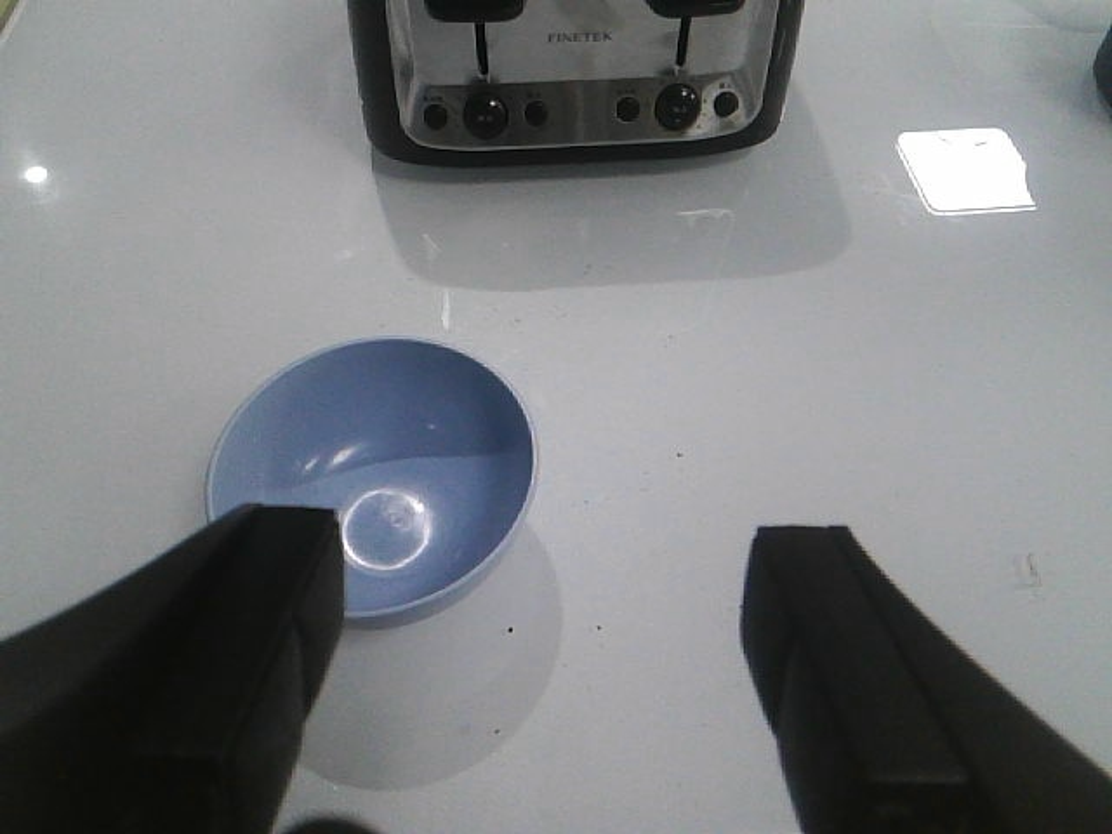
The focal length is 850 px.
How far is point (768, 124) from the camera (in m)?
0.54
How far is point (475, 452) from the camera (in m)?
0.41
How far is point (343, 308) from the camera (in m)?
0.48
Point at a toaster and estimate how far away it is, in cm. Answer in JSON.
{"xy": [469, 82], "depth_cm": 50.1}
